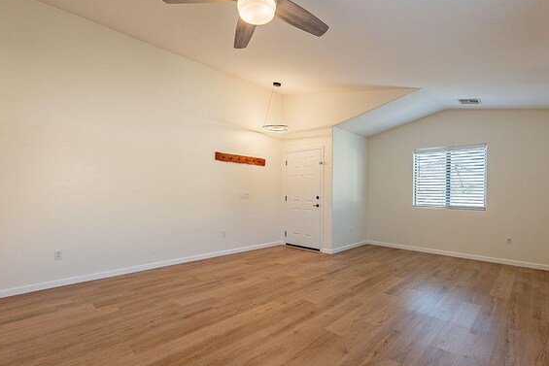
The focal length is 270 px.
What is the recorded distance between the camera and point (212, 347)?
2.13 meters

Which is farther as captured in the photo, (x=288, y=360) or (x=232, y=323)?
(x=232, y=323)

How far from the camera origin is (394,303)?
3.06m

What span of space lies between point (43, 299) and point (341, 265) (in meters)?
4.12

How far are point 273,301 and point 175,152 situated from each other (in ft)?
9.58

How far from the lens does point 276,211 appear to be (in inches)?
250

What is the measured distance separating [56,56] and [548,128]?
7542mm

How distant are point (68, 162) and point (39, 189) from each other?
1.51 feet

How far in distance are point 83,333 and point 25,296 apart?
1.42 m

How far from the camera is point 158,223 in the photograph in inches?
171

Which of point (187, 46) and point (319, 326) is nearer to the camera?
point (319, 326)

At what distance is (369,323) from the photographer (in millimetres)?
2561

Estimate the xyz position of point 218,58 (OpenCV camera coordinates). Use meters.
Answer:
(-0.93, -2.05, 4.56)

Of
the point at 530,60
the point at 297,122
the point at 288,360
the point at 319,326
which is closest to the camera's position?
the point at 288,360

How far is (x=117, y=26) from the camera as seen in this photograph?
3845 mm

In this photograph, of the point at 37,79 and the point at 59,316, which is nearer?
the point at 59,316

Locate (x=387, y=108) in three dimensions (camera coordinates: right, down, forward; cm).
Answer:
(207, -137, 506)

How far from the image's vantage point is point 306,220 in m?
5.98

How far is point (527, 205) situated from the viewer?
190 inches

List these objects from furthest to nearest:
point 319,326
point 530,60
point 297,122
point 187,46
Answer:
point 297,122
point 187,46
point 530,60
point 319,326

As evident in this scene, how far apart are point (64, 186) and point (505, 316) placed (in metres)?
5.32

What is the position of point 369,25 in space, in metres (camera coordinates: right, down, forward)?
(0.97, -1.59, 2.82)

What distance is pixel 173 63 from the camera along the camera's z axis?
455 cm
